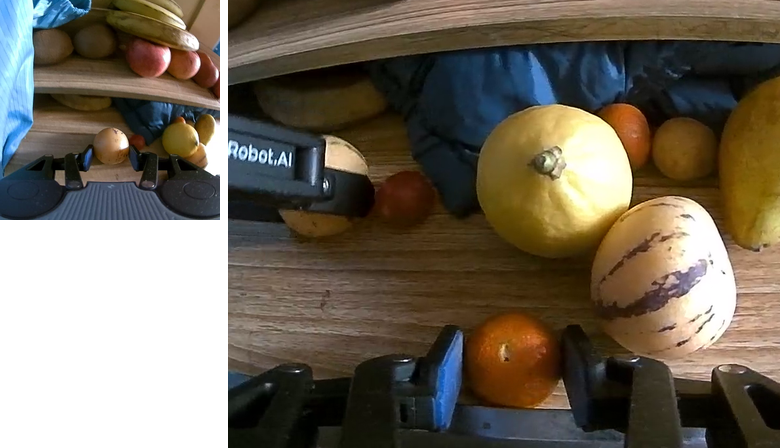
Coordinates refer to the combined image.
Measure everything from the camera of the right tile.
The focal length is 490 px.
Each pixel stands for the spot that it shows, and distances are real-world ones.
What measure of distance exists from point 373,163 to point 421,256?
69mm

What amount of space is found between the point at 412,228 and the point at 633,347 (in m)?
0.12

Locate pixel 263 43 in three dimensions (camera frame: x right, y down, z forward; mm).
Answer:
(-127, -94, 223)

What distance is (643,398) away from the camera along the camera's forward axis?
79 mm

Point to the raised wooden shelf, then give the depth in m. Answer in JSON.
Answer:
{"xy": [573, 11], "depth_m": 0.177}

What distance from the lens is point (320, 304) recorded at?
203mm

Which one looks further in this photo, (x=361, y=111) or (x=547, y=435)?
(x=361, y=111)

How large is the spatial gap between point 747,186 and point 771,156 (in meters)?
0.01

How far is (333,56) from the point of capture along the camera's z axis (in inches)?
8.18

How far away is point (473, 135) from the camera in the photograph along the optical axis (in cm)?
21.1

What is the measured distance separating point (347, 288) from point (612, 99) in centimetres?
14.0

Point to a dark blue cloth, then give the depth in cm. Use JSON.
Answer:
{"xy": [507, 83], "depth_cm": 19.9}

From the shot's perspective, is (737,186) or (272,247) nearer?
(737,186)

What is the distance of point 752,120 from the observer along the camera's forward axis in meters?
0.16

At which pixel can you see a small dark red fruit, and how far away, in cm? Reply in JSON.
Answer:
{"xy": [405, 196], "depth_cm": 20.7}

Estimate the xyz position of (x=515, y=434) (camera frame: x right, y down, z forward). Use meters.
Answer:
(0.003, 0.061, 0.132)

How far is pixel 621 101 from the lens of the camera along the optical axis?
0.20m

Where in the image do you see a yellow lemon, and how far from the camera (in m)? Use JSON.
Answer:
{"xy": [553, 179], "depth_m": 0.144}

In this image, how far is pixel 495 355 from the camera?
0.13 m

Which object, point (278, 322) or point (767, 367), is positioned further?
point (278, 322)

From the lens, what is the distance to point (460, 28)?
0.613 ft
